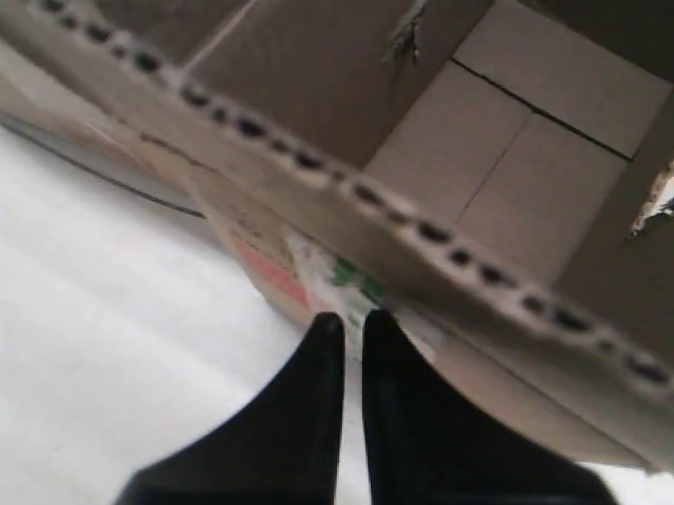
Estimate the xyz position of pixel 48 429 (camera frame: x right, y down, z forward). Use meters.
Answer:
(-0.139, 0.096, 0.255)

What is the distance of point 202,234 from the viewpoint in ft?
0.963

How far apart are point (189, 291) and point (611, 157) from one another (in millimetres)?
256

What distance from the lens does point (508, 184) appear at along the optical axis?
11.92 inches

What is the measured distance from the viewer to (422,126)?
1.030 feet

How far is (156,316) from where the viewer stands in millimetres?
276

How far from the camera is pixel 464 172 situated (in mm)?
304

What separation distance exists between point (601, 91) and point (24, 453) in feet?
1.238

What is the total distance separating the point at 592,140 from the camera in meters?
0.315

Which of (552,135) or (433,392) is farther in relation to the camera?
(552,135)

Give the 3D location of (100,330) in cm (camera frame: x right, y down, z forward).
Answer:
(-12.2, 5.1, 27.3)

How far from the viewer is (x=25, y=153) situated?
30.6 cm

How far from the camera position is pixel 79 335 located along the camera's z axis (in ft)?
0.890

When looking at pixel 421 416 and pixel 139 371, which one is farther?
pixel 139 371

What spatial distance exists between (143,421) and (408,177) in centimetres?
19.1

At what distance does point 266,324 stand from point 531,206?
16.3 centimetres

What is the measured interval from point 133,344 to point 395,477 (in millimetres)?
235

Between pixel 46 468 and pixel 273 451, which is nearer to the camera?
pixel 273 451

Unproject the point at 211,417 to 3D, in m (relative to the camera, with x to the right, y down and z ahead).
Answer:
(-0.062, 0.092, 0.260)

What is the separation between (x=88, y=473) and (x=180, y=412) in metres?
0.049

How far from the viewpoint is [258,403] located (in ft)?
0.252
